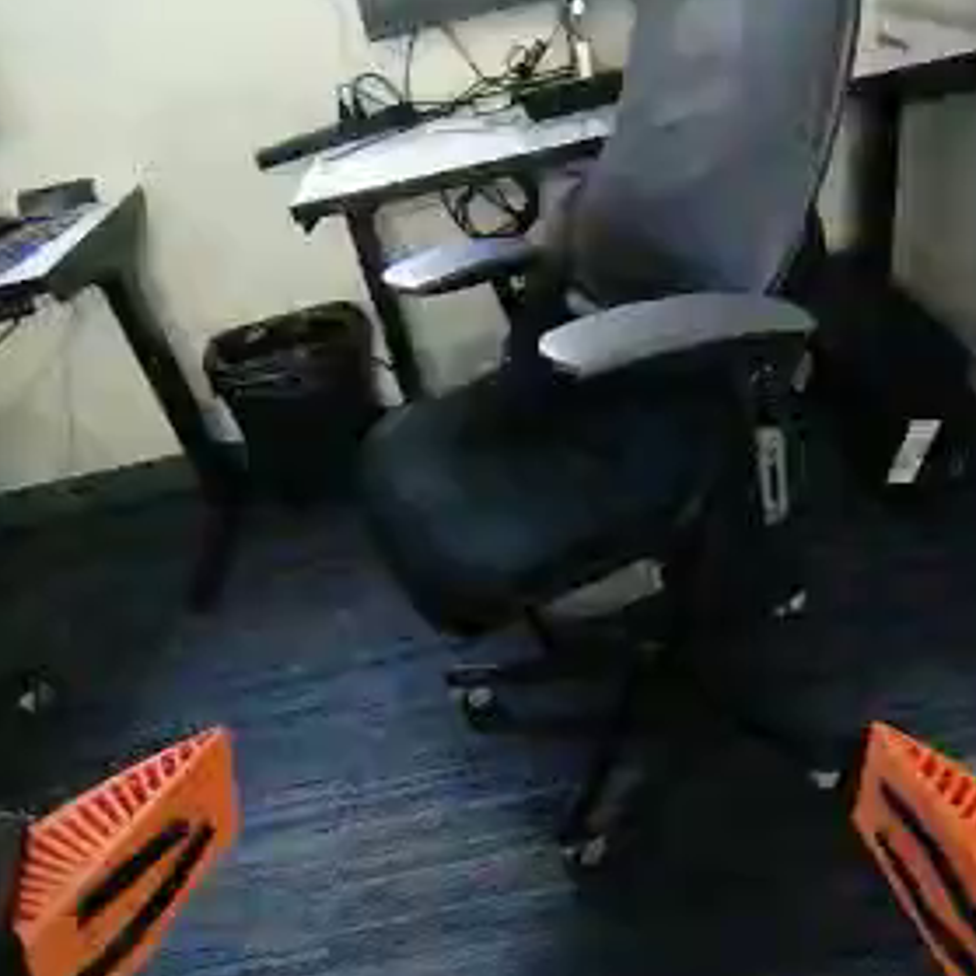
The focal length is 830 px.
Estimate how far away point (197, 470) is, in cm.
207.5
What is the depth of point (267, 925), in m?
1.211
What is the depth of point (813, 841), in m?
1.144
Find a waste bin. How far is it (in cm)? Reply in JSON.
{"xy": [292, 376], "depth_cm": 190.9}
